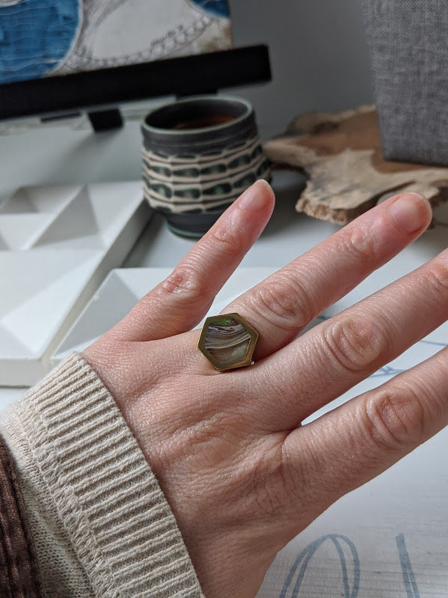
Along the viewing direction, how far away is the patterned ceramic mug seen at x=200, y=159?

22.9 inches

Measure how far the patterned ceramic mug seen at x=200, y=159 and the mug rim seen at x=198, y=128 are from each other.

2.1 inches

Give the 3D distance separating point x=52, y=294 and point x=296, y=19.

13.0 inches

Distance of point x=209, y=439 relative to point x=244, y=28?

17.9 inches

